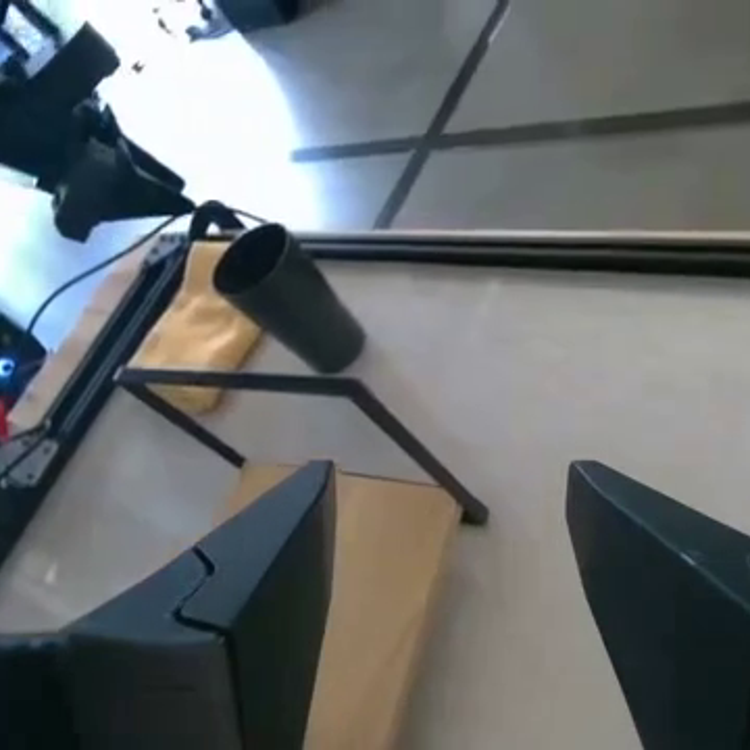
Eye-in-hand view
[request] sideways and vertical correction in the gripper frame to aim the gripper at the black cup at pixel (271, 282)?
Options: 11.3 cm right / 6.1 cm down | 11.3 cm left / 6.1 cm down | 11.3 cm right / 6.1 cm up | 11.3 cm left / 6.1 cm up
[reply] 11.3 cm left / 6.1 cm down
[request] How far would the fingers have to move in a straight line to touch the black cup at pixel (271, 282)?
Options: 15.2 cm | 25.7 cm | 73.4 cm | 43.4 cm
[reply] 43.4 cm
